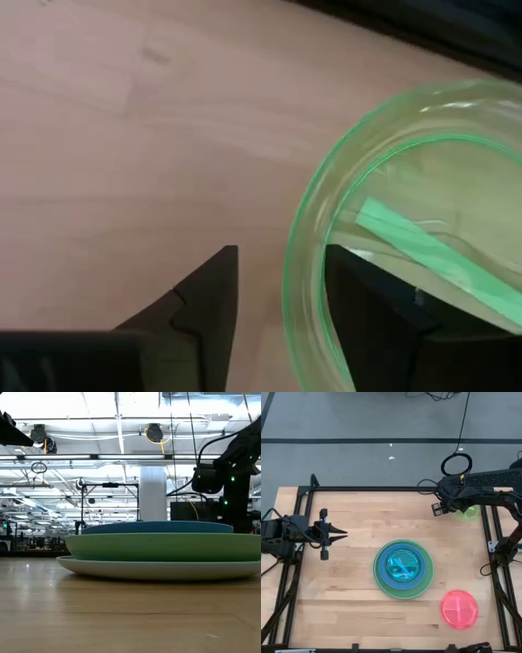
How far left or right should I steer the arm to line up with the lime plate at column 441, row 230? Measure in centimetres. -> Right by 6.3 cm
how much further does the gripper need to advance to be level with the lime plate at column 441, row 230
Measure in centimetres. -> Approximately 2.5 cm
